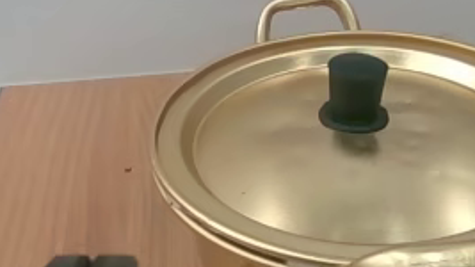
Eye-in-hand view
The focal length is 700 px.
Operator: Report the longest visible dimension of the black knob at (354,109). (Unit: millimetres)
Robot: Approximately 31 millimetres.
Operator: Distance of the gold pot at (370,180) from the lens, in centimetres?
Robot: The depth is 24.9 centimetres.
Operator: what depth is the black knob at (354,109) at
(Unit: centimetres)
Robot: It's 26.9 centimetres away.
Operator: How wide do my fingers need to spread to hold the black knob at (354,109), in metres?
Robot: About 0.019 metres across.
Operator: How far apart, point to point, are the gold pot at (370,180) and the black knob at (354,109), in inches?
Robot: I get 1.3 inches.
